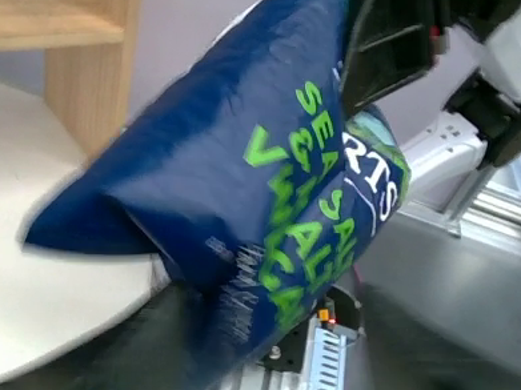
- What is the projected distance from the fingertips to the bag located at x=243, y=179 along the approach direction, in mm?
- 16 mm.
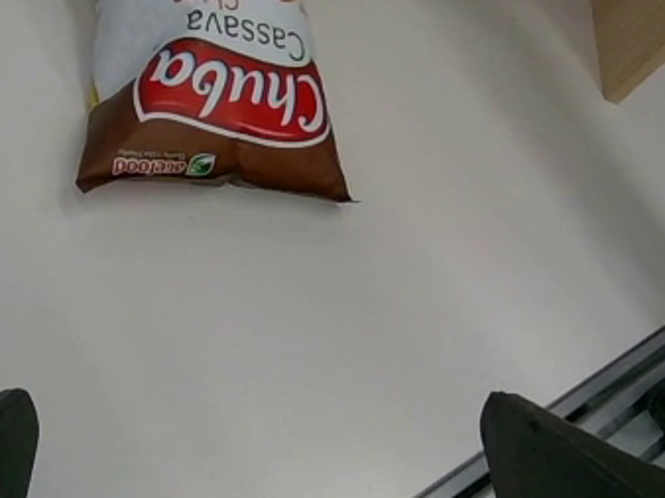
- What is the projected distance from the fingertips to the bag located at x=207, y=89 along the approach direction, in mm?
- 307 mm.
